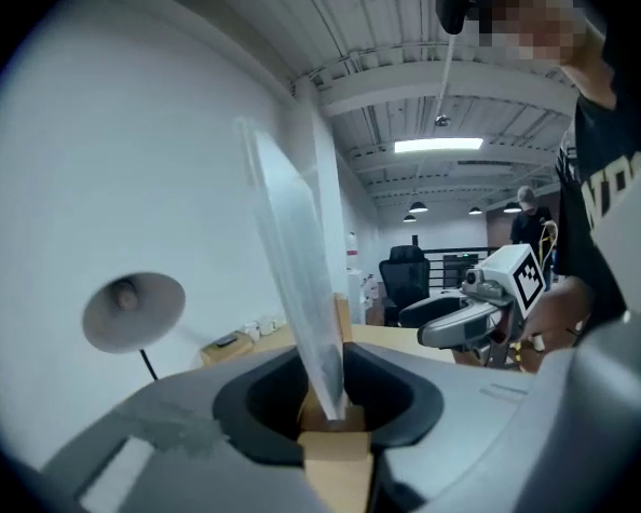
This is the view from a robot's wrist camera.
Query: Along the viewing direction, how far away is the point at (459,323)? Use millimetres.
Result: The point at (459,323) sits about 129 millimeters away.
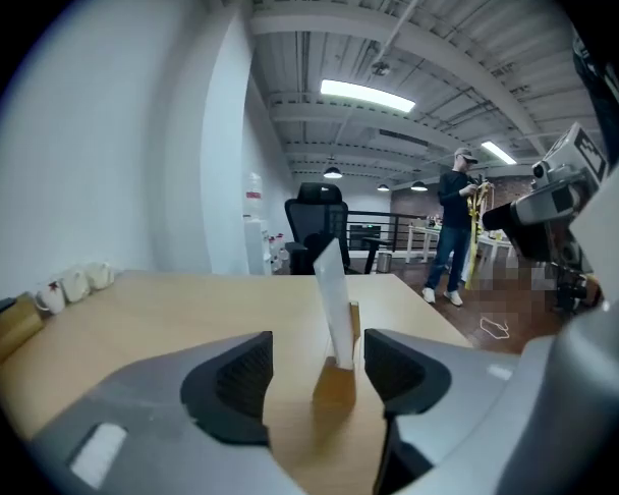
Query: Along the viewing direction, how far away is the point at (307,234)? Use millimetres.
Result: The point at (307,234) sits about 1114 millimeters away.
